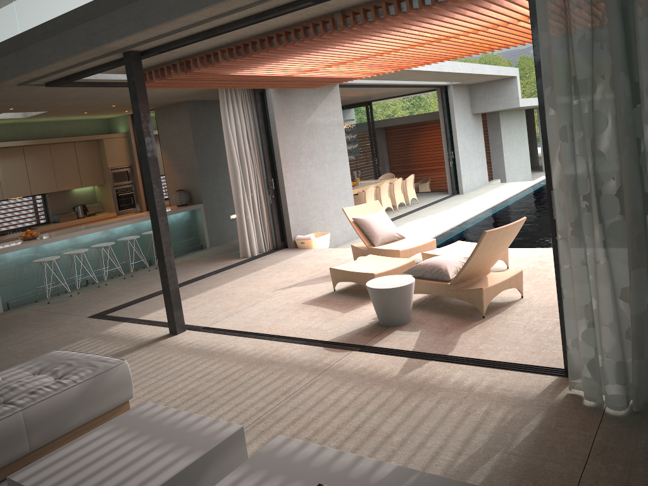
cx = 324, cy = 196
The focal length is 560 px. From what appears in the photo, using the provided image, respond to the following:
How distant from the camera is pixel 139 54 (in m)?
5.67

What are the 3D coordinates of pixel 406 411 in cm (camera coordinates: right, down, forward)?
(53, 139, 362)

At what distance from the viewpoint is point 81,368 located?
405 centimetres

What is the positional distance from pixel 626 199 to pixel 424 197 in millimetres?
13920

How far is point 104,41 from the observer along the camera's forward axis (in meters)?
5.15

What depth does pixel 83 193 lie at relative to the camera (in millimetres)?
11988

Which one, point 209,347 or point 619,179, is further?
point 209,347

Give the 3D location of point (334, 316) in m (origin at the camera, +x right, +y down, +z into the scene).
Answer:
(0.11, 1.25, 5.84)

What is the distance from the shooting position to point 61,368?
4115 mm

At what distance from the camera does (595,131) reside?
10.7ft

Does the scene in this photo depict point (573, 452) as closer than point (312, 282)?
Yes

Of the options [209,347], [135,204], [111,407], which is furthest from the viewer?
[135,204]

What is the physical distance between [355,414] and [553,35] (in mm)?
2641

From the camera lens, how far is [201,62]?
619 cm

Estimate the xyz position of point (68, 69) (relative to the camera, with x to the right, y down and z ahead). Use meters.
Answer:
(-2.75, -1.36, 6.01)

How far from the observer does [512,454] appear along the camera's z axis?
3.00m

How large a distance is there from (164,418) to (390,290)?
2.41m

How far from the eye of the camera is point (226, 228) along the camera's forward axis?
1168cm

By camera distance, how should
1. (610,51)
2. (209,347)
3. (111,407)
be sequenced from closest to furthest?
(610,51) → (111,407) → (209,347)

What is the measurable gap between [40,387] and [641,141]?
4.07 metres

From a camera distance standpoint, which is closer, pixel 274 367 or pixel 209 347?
pixel 274 367

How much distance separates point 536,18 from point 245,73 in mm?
4105

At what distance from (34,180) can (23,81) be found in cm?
487
